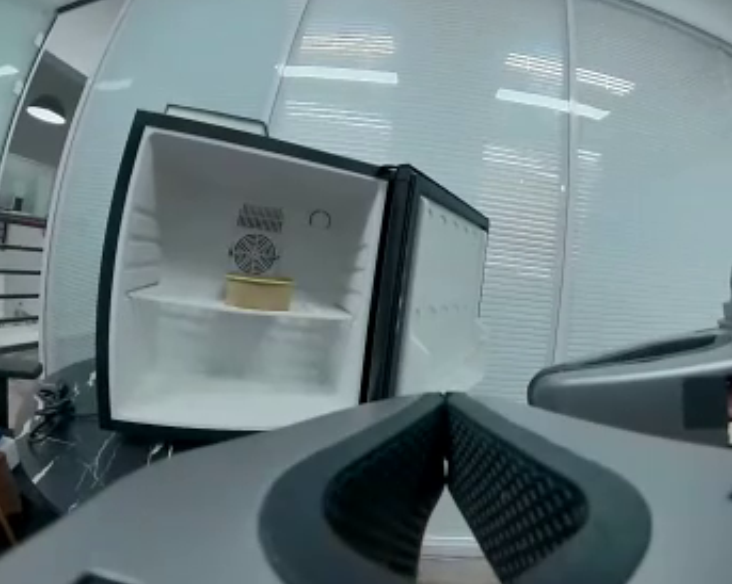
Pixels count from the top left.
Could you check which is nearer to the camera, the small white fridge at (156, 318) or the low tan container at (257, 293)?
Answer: The low tan container.
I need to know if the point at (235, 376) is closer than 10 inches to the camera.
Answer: No.
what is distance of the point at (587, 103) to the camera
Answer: 34.6 inches.
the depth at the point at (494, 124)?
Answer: 37.3 inches.
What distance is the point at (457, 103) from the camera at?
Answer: 38.0 inches.
